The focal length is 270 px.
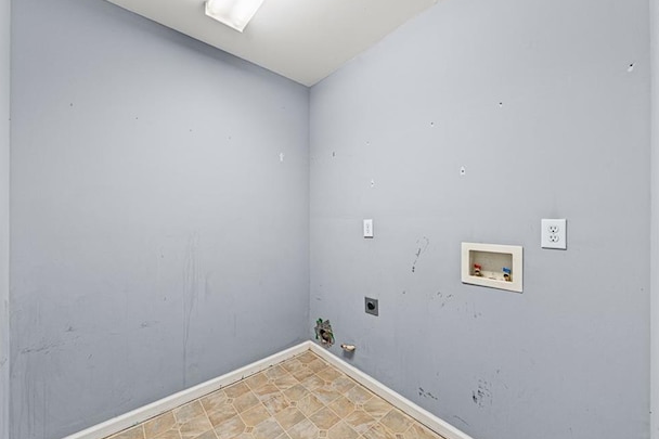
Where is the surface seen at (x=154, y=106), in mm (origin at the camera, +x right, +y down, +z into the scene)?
(-995, -638, 1530)

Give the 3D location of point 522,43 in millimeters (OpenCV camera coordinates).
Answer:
(798, -724, 1122)

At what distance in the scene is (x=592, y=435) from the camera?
97 cm

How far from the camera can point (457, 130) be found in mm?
1326

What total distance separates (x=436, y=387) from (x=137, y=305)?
167cm

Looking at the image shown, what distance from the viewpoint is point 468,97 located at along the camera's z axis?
1.29 m

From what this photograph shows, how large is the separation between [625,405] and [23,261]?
7.89 feet

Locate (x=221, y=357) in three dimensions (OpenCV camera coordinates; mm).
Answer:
(-712, 908, 1766)

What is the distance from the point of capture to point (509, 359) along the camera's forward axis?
1160 millimetres

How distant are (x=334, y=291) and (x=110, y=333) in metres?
1.34

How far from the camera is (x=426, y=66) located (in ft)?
4.77

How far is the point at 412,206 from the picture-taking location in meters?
1.51

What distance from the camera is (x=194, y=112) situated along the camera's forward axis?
167 cm

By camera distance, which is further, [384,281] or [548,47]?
[384,281]

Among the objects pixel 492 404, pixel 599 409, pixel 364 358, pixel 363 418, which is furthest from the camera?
pixel 364 358

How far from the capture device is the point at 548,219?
1046mm

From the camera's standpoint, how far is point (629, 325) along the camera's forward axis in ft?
2.96

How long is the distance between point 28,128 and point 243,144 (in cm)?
101

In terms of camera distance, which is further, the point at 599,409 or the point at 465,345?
the point at 465,345

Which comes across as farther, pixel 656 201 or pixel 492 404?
pixel 492 404

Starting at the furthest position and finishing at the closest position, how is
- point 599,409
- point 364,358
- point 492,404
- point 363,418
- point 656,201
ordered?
point 364,358, point 363,418, point 492,404, point 599,409, point 656,201

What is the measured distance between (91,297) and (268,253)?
1.00 metres

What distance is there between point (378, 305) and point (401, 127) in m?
1.09
